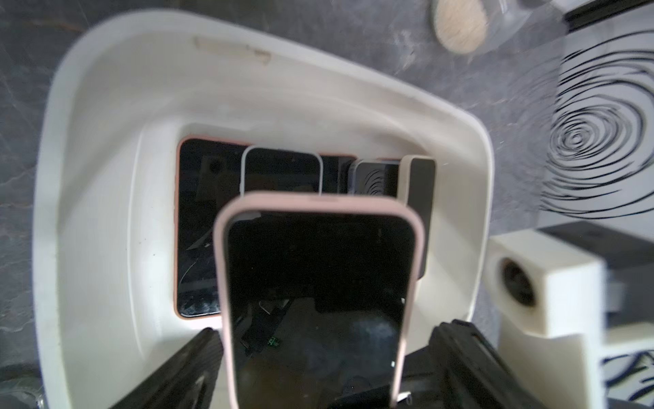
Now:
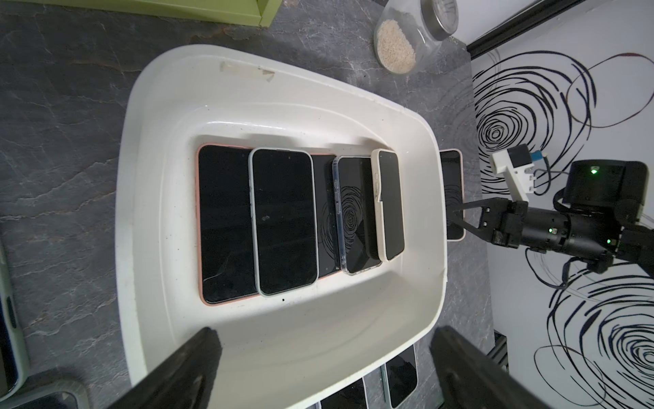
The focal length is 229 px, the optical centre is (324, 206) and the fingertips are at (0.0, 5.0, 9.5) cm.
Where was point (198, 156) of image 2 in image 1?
[179, 151]
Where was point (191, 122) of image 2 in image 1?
[174, 108]
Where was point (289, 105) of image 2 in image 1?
[297, 94]
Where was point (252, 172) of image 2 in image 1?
[244, 175]
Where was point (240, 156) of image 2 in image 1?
[232, 153]
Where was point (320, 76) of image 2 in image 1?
[338, 60]
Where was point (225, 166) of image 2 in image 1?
[213, 165]
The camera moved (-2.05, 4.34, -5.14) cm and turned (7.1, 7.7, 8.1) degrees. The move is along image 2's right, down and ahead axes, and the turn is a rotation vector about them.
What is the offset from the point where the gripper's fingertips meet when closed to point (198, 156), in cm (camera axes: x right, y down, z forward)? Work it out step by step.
Same point in image 1: (179, 151)
Lens distortion: small
Without the rotation = (179, 151) rotated by (-7.1, -7.7, -8.1) degrees = (130, 201)
Disparity in x = 130 - 198 = -68 px
Pixels from centre = 130 - 324 = -194 px
Depth = (focal length * move right - pixels from centre * move ahead) / disparity = (229 * (-2.05) - (-194) * (-5.14)) / (-68) = (-469.45 - 997.16) / (-68) = -1466.61 / (-68) = 21.6 cm
Right of the camera ≈ -11.9 cm
Down from the camera ≈ -4.5 cm
Offset = (right, down, depth) - fingertips = (-11.9, -4.5, 21.6) - (0.0, 5.0, 9.5) = (-11.9, -9.5, 12.1) cm
Between the fingers? no
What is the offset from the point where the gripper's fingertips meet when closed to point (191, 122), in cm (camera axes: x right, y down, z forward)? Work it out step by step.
Same point in image 1: (174, 108)
Lens distortion: small
Without the rotation = (174, 108) rotated by (-7.1, -7.7, -8.1) degrees = (121, 157)
Disparity in x = 121 - 191 = -70 px
Pixels from centre = 121 - 324 = -203 px
Depth = (focal length * move right - pixels from centre * move ahead) / disparity = (229 * (-2.05) - (-203) * (-5.14)) / (-70) = (-469.45 - 1043.42) / (-70) = -1512.87 / (-70) = 21.6 cm
Right of the camera ≈ -12.6 cm
Down from the camera ≈ -7.5 cm
Offset = (right, down, depth) - fingertips = (-12.6, -7.5, 21.6) - (0.0, 5.0, 9.5) = (-12.6, -12.5, 12.1) cm
Between the fingers? no
